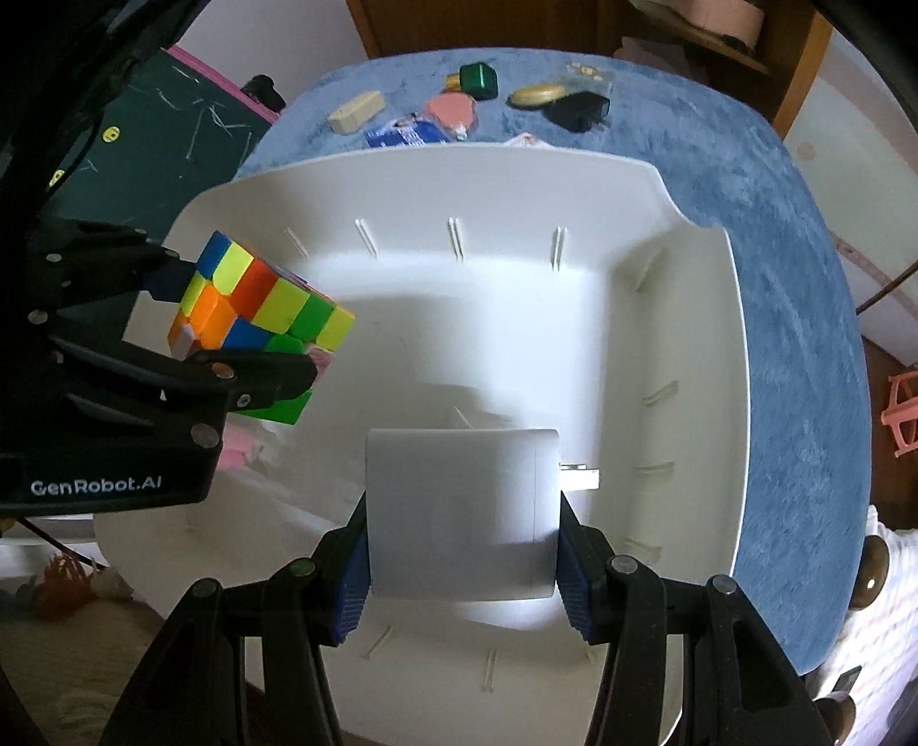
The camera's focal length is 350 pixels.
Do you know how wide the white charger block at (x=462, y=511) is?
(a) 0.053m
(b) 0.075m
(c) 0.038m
(a)
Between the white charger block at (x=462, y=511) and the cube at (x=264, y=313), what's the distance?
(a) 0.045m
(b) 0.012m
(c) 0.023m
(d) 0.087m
(d)
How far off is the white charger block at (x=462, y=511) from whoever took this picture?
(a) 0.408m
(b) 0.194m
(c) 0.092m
(c)
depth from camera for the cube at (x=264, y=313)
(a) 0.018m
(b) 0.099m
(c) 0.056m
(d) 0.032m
(b)
